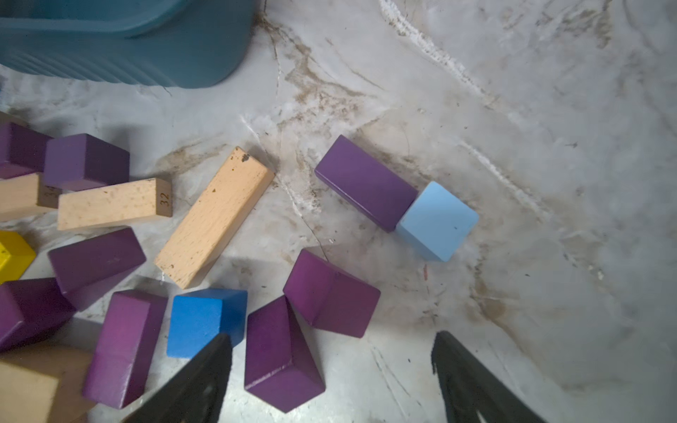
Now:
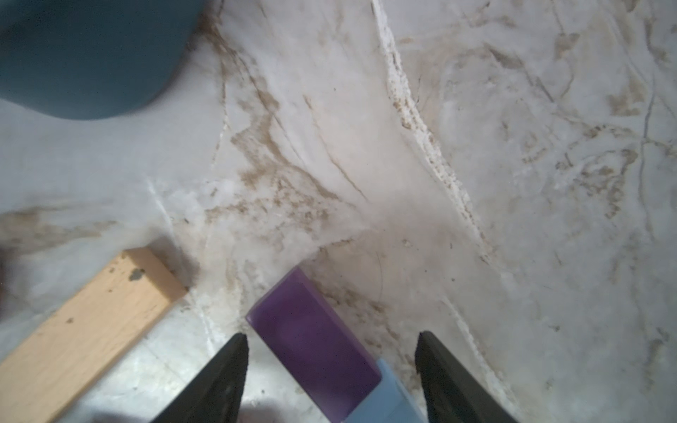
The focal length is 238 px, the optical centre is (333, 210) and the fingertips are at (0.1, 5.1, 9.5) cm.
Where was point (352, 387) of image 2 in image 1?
[399, 200]
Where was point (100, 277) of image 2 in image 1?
[226, 163]
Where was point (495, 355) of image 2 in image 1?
[519, 176]
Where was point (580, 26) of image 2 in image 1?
out of view
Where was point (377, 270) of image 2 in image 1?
[402, 134]
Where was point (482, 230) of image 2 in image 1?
[482, 86]
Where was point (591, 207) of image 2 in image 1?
[580, 44]
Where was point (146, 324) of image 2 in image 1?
[255, 185]
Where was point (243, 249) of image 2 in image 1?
[305, 142]
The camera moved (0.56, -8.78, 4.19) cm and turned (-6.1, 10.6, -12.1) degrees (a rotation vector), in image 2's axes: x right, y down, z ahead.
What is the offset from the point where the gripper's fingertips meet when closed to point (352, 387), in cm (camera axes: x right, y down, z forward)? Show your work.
In image 1: (399, 200)
Lens distortion: small
With the camera's turn undone = (399, 200) rotated by (6.1, -10.6, 12.1) degrees = (357, 184)
Disparity in y = 184 - 387 = -203 px
Pixels from centre = 184 - 210 = -26 px
Depth = (focal length * move down - pixels from centre * move ahead) / disparity = (238 * (-8.78) - (-26) * 4.19) / (-203) = (-2089.64 - (-108.94)) / (-203) = -1980.7 / (-203) = 9.8 cm
Right of the camera ~ 0.8 cm
Down from the camera ~ 6.8 cm
From the fingertips = (right, down, depth) - fingertips = (0.8, 6.8, 9.8) - (0.1, 5.1, 9.5) = (0.7, 1.7, 0.3) cm
Would the fingertips close on that exact spot? maybe
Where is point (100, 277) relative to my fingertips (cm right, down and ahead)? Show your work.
In image 1: (226, 163)
Lens distortion: small
With the camera's turn undone = (226, 163) rotated by (6.1, -10.6, 12.1) degrees = (180, 100)
Disparity in y = 100 - 277 = -177 px
Pixels from centre = 100 - 210 = -110 px
Depth = (focal length * move down - pixels from centre * move ahead) / disparity = (238 * (-8.78) - (-110) * 4.19) / (-177) = (-2089.64 - (-460.9)) / (-177) = -1628.74 / (-177) = 9.2 cm
Right of the camera ~ -9.1 cm
Down from the camera ~ 2.4 cm
From the fingertips = (right, down, depth) - fingertips = (-9.1, 2.4, 9.2) - (0.1, 5.1, 9.5) = (-9.2, -2.7, -0.3) cm
Would the fingertips close on that exact spot? no
